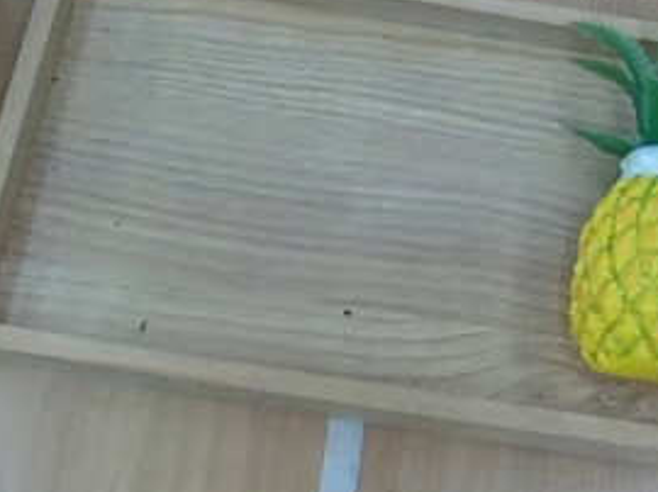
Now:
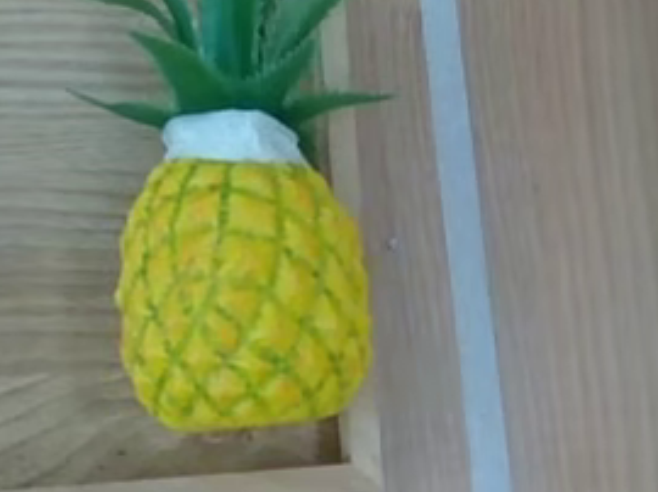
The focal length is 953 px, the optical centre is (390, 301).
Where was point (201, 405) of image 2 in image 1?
[641, 346]
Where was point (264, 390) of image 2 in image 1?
out of view
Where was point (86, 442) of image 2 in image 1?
[514, 383]
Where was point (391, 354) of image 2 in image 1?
out of view
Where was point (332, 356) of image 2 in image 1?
out of view
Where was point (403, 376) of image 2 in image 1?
out of view
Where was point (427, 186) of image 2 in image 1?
out of view
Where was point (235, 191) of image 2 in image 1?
out of view
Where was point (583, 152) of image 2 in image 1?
out of view
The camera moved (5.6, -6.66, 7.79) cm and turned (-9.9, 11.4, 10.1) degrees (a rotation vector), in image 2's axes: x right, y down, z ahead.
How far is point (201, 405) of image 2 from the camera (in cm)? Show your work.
In image 1: (641, 346)
Lens distortion: small
Corrected for the turn = (641, 346) rotated by (9.9, -11.4, -10.1) degrees = (437, 155)
Disparity in y = 155 − 405 = -250 px
Pixels from centre = 155 − 301 = -146 px
Depth = (focal length × move down − pixels from centre × move ahead) / disparity = (953 × (-6.66) − (-146) × 7.79) / (-250) = (-6346.98 − (-1137.34)) / (-250) = -5209.64 / (-250) = 20.8 cm
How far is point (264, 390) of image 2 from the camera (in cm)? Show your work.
In image 1: out of view, so can't triangulate
Depth ≈ 20.6 cm
